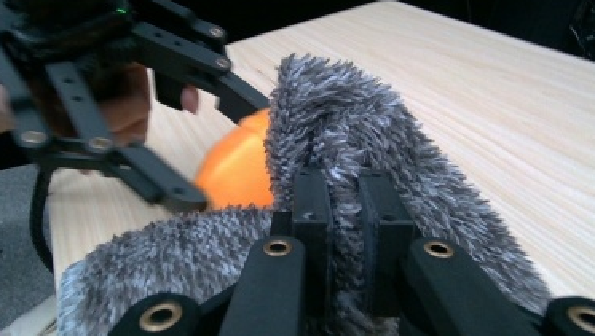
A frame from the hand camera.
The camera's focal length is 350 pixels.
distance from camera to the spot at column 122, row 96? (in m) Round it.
Somewhere near 0.19 metres.

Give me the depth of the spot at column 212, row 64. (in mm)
The depth is 171 millimetres.

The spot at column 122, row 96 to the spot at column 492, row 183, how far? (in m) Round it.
Close to 0.28 metres.

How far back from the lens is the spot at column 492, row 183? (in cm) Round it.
Roughly 28 centimetres from the viewpoint.

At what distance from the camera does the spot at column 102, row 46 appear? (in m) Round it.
About 0.17 metres.

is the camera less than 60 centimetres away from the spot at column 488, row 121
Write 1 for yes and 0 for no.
1

